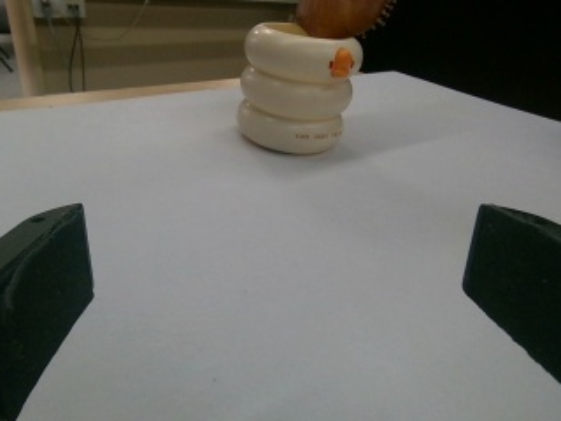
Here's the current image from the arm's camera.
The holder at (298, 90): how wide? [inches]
3.9
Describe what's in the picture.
Two dark gripper fingers frame a white tabletop, with a cream ringed cup with an orange duck-bill-like detail near the far side and a brown wooden object with bristles or teeth at its top.
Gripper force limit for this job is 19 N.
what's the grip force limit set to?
19 N
